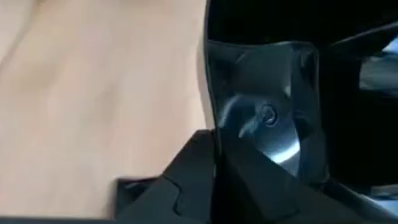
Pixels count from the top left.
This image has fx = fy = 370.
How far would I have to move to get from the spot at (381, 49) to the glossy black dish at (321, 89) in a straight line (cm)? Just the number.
2.9
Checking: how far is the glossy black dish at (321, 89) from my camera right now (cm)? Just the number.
14.4
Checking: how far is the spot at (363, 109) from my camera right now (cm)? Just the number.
14.6
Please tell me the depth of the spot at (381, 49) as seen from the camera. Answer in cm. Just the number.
14.8
